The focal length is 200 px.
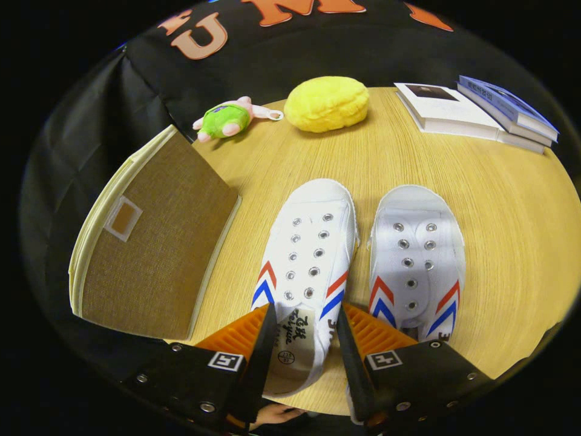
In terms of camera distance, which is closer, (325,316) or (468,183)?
(325,316)

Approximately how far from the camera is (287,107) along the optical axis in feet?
1.022

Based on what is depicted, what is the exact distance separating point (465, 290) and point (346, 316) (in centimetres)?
12.6

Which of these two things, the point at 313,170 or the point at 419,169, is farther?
the point at 313,170

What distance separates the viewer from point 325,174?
279 mm

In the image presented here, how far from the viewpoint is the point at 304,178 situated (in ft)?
0.960

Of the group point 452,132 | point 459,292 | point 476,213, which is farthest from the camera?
point 452,132

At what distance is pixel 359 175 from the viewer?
252mm

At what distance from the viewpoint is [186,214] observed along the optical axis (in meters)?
0.217

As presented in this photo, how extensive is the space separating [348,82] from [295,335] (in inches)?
15.71

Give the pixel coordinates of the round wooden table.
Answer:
(519,241)

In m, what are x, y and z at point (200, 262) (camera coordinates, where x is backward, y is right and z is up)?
(-0.240, -0.121, -0.066)

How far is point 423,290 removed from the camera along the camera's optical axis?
0.105 metres

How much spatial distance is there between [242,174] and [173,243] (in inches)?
8.57

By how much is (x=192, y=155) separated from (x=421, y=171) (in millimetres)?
294

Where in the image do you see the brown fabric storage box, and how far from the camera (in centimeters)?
(156, 254), 17.6 centimeters

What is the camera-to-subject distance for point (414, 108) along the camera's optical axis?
0.263 metres

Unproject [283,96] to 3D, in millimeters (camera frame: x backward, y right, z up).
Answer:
(-656, -40, 559)

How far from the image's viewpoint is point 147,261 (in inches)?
6.48
